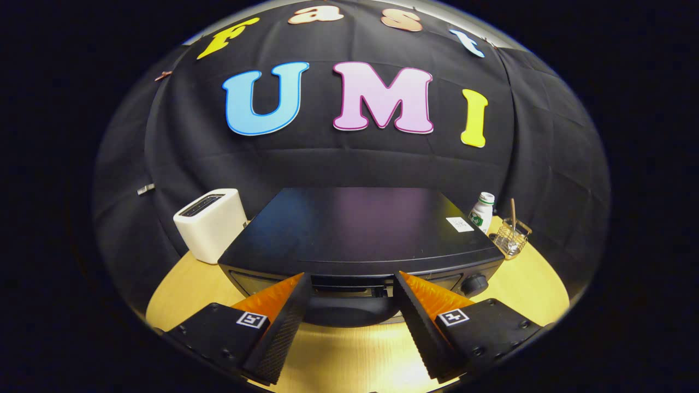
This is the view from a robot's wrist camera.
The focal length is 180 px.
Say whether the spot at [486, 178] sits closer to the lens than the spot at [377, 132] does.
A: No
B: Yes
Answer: A
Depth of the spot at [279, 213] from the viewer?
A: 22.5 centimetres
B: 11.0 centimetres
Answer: A
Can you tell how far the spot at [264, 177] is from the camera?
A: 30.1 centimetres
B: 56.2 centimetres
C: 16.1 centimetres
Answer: B
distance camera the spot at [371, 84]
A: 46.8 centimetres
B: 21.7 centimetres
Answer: A
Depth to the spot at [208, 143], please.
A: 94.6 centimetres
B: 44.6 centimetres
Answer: B
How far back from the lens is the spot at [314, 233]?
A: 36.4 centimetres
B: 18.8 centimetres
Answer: B
